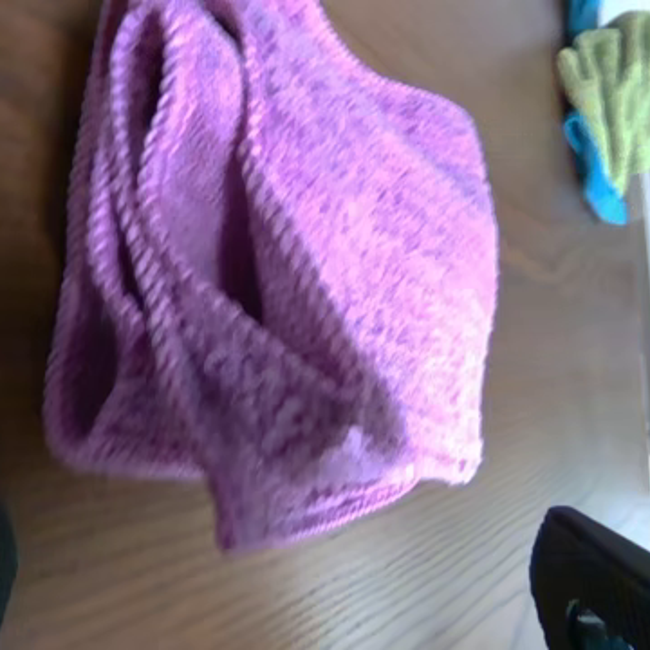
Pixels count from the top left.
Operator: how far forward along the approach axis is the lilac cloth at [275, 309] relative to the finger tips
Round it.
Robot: About 0.01 meters along the axis.
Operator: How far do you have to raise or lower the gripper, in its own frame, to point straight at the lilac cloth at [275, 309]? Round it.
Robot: Move the gripper 0.04 meters up.
